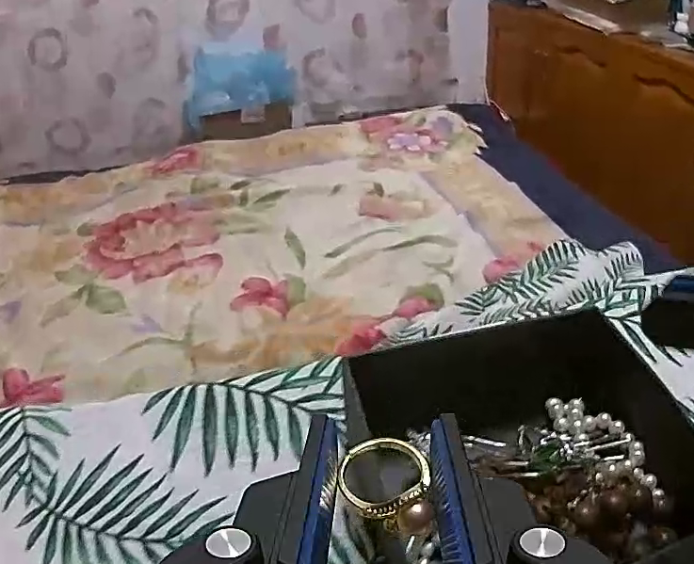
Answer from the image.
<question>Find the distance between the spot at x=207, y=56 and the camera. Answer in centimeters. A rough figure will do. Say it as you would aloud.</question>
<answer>one hundred eighty-six centimetres</answer>
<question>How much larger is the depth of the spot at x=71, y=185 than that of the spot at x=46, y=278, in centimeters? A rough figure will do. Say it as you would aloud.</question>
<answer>twenty-nine centimetres</answer>
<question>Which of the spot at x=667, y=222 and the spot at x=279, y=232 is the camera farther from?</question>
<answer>the spot at x=667, y=222</answer>
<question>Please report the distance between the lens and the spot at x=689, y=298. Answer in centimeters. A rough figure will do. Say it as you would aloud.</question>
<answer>sixteen centimetres</answer>
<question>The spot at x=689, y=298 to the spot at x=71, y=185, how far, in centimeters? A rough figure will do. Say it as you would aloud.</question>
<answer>one hundred thirty-three centimetres</answer>
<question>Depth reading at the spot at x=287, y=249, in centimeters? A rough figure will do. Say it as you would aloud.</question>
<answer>ninety-eight centimetres</answer>
